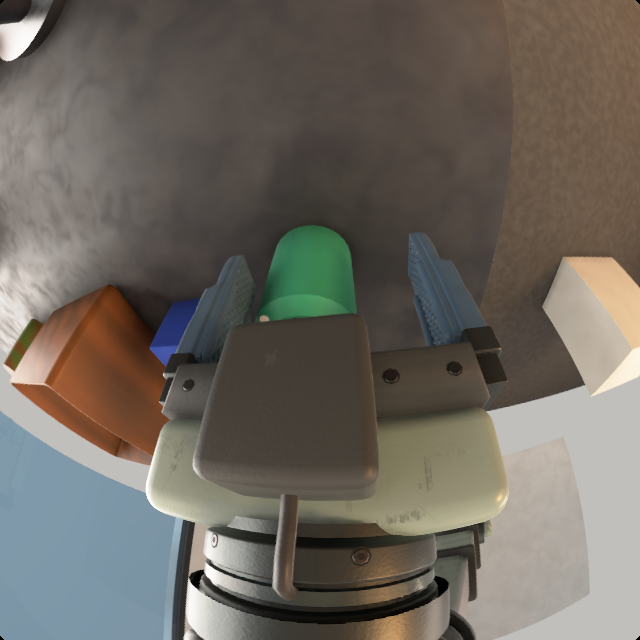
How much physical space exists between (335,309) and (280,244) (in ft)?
0.260

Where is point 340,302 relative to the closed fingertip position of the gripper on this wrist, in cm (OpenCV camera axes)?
(0.6, 2.5, -1.6)

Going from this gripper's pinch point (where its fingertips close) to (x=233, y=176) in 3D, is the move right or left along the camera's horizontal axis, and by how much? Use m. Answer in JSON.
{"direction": "left", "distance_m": 0.063}

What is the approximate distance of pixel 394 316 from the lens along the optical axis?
0.826 feet

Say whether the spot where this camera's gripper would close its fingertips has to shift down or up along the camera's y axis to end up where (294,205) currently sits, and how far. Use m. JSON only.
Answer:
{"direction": "up", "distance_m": 0.046}

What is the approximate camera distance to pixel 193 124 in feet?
0.430

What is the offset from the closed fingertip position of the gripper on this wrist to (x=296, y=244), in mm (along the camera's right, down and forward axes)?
(-19, -15, 16)

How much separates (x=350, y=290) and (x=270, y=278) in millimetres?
48

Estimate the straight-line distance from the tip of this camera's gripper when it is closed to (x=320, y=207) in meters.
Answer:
0.051

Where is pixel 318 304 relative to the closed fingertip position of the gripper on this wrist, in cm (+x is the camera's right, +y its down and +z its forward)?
(-0.5, 2.6, -2.1)

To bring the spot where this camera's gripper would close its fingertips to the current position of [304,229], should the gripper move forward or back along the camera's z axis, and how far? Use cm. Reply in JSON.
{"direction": "forward", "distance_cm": 3.0}

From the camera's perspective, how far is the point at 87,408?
0.561 feet

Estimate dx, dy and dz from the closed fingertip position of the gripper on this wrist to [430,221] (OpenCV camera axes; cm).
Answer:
(7.7, -3.9, 2.5)

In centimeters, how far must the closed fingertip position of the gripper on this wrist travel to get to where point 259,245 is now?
7.3

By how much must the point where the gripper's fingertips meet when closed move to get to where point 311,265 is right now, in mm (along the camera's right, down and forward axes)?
(-9, 3, -3)

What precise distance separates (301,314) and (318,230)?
0.079 metres

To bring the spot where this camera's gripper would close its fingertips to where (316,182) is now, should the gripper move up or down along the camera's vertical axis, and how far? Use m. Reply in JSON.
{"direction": "up", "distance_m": 0.058}

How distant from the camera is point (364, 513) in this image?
0.148ft

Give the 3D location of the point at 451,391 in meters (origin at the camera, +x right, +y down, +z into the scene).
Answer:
(0.033, 0.018, 0.061)

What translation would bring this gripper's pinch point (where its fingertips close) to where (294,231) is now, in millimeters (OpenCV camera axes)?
(-23, -30, 32)
